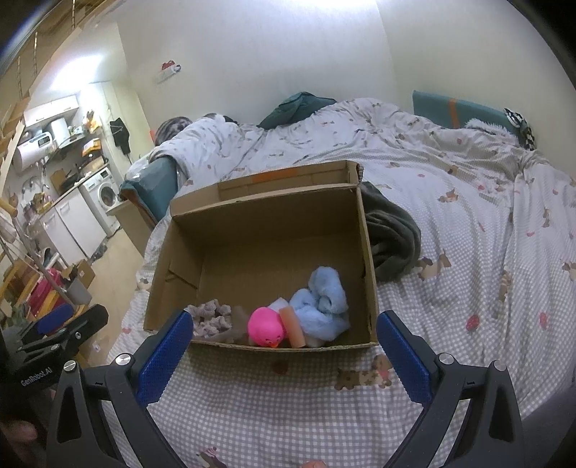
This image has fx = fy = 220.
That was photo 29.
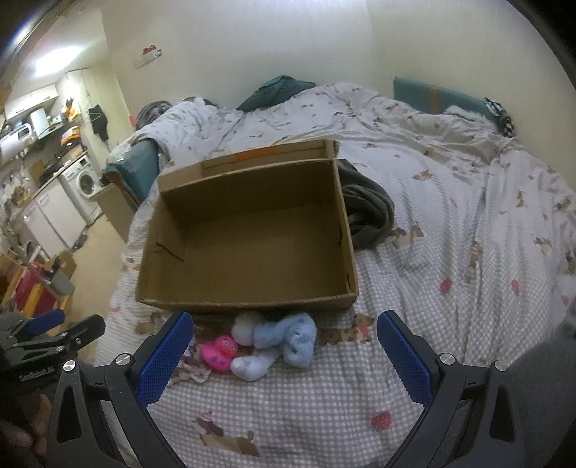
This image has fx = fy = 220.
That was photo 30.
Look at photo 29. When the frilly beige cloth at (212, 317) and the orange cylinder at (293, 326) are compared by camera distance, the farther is the frilly beige cloth.
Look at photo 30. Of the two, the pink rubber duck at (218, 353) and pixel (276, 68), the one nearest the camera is the pink rubber duck at (218, 353).
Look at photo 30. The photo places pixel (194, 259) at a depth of 376 mm.
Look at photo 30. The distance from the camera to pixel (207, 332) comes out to 292 mm.
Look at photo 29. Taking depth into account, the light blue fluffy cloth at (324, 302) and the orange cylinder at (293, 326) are 46 mm apart.
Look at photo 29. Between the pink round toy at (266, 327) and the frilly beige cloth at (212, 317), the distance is 119 mm.
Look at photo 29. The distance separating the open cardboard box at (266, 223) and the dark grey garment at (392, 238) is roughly 191 mm.
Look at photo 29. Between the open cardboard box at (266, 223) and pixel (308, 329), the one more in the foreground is pixel (308, 329).
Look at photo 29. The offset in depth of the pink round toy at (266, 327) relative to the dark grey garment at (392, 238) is -69 mm.
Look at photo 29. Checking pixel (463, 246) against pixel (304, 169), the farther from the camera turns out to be pixel (304, 169).
